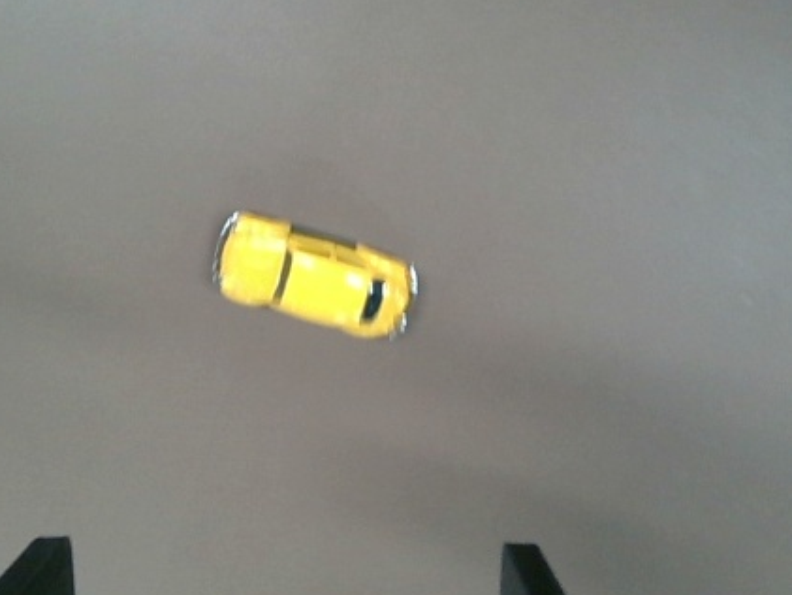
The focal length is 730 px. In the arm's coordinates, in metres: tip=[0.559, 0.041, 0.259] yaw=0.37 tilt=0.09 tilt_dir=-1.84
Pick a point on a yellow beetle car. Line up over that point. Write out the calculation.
Yellow beetle car: at (322, 279)
Spot straight below the gripper: (339, 323)
Offset right in the picture ≈ -0.009 m
Offset up in the picture ≈ 0.025 m
Picture right, in the arm's axes = (cos(yaw), sin(yaw)) = (cos(0.37), sin(0.37)) = (0.932, 0.362)
Picture up, in the arm's axes = (-sin(yaw), cos(yaw)) = (-0.362, 0.932)
Move = offset right * picture right + offset up * picture up = -0.009 * (0.932, 0.362) + 0.025 * (-0.362, 0.932) = (-0.017, 0.020) m
Target = tip + move = (0.559, 0.041) + (-0.017, 0.020) = (0.542, 0.061) m
Distance to move = sqrt((-0.017)^2 + 0.020^2) = 0.026 m
Already lined up (within 0.02 m)? 0.026 >= 0.02, so no
